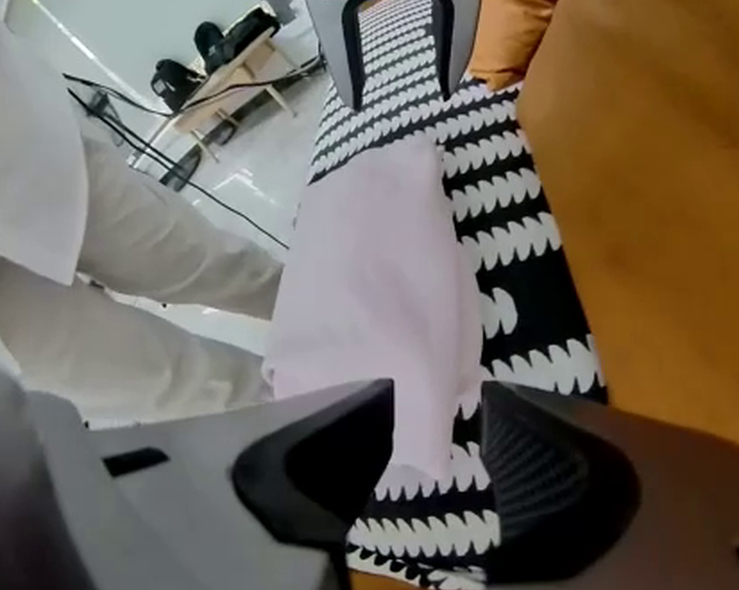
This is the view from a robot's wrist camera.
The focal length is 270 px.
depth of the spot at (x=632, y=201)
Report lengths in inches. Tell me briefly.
It's roughly 3.9 in from the lens.

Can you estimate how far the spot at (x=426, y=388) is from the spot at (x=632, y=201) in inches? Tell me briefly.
Close to 7.2 in.

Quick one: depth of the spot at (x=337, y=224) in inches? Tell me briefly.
The depth is 11.3 in.

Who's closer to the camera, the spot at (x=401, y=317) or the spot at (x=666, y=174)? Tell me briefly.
Closer: the spot at (x=666, y=174)

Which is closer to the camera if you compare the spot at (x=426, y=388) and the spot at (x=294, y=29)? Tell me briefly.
It's the spot at (x=426, y=388).

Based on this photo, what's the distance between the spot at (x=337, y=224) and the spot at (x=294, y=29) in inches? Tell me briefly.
My estimate is 64.7 in.

